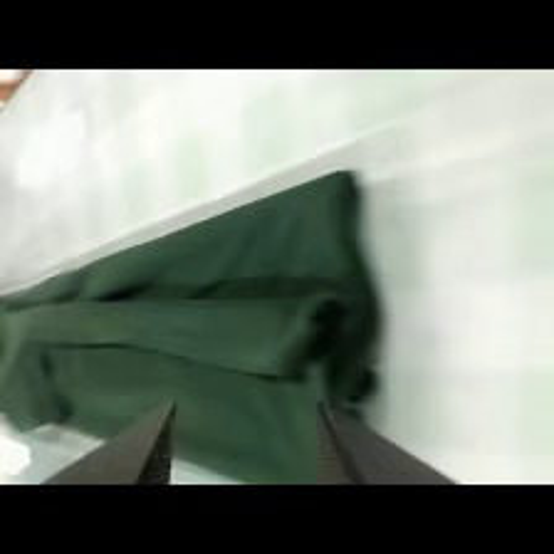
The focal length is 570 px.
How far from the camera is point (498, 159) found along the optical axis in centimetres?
22.5

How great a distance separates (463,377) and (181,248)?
0.190 m

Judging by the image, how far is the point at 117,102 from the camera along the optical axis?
0.430 metres

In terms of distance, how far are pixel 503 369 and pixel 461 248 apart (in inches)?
2.21

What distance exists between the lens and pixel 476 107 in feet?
0.742

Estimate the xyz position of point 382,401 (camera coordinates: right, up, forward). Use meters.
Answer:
(0.076, -0.050, 0.303)

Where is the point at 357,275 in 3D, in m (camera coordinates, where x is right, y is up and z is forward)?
(0.059, 0.016, 0.288)

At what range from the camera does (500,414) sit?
0.255m

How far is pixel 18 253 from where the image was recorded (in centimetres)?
66.7

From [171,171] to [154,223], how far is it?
0.049m

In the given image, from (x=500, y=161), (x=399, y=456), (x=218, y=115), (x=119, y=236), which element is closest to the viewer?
(x=399, y=456)

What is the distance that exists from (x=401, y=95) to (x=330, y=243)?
78mm

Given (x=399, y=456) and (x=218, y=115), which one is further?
(x=218, y=115)

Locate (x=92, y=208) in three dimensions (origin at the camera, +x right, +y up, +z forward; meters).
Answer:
(-0.131, 0.087, 0.501)

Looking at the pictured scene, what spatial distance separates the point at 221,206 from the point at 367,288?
122 millimetres

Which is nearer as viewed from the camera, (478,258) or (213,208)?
(478,258)

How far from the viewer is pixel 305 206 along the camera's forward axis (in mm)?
299

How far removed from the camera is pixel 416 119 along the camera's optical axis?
9.72 inches

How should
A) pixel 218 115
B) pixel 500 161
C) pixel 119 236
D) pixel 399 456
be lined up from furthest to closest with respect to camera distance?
pixel 119 236
pixel 218 115
pixel 500 161
pixel 399 456

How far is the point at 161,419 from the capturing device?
0.175 m

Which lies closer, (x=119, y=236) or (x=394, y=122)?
(x=394, y=122)

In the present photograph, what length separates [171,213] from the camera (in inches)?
16.11

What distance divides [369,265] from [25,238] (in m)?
0.471
